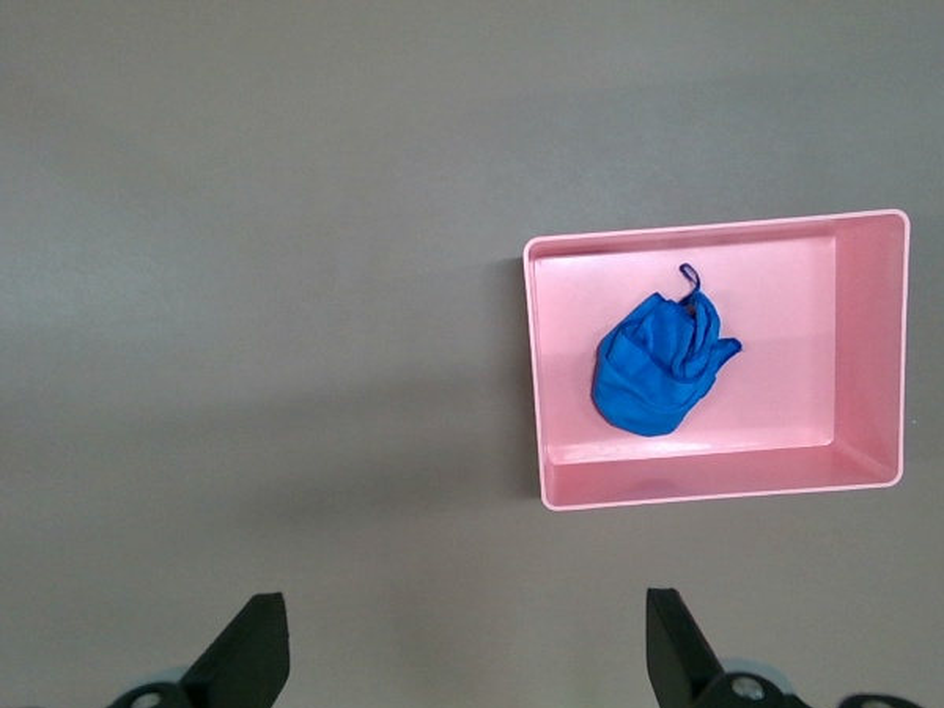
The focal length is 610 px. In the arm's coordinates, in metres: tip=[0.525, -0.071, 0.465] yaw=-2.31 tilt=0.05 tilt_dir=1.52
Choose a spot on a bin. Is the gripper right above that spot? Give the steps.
Bin: at (537, 378)
Where the gripper would land: (511, 369)
Error right in the image ≈ 0.026 m
Error up in the image ≈ 0.003 m
Image right, in the arm's axes = (cos(yaw), sin(yaw)) = (cos(-2.31), sin(-2.31)) = (-0.674, -0.739)
Image up, in the arm's axes = (-sin(yaw), cos(yaw)) = (0.739, -0.674)
Move = error right × image right + error up × image up = 0.026 × (-0.674, -0.739) + 0.003 × (0.739, -0.674) = (-0.015, -0.021) m
Goal = tip + move = (0.525, -0.071) + (-0.015, -0.021) = (0.510, -0.092) m
Length of the move = √((-0.015)² + (-0.021)²) = 0.026 m
Lined up (within 0.02 m)? 0.026 ≥ 0.02, so no
